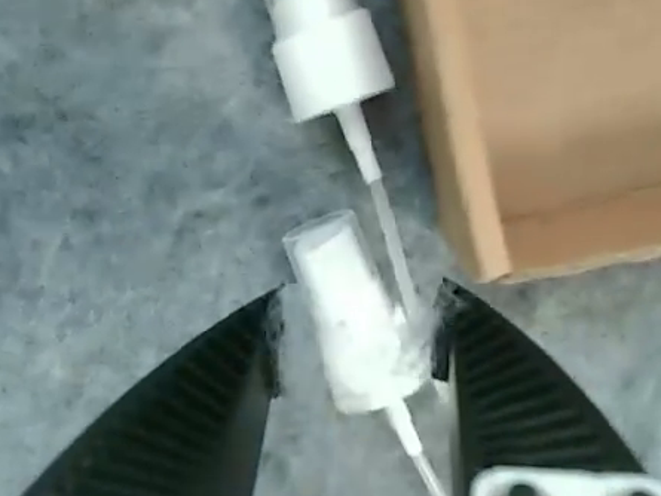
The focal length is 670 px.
Check which of the box wall at pixel (443, 109) and point (602, 493) is farther from the camera.
The box wall at pixel (443, 109).

Out of point (569, 389) and point (180, 15), which is closer in?
Point (569, 389).

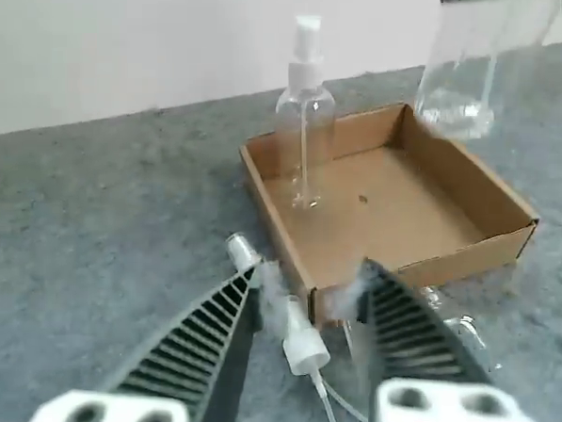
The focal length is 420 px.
Check which of point (409, 392) and the cardboard box at pixel (466, 189) is farther from the camera.
The cardboard box at pixel (466, 189).

Out of point (290, 334) and point (510, 153), which is closer in?
Point (290, 334).

